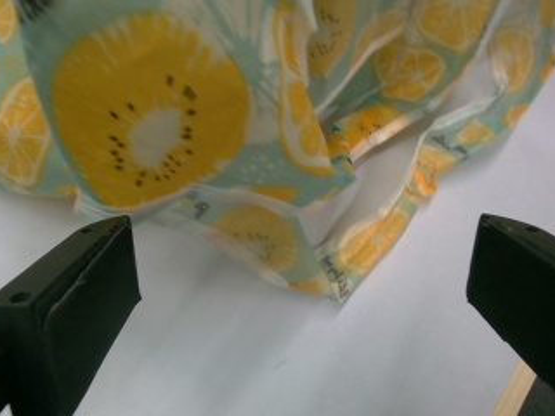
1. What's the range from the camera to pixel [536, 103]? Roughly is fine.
Depth: 29 cm.
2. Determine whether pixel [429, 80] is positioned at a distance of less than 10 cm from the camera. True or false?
false
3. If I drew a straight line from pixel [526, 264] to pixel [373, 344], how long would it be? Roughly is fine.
Roughly 15 cm.
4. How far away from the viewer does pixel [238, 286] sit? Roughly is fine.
21 cm.
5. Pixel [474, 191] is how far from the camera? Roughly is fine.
Roughly 26 cm.
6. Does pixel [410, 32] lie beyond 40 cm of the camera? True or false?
false
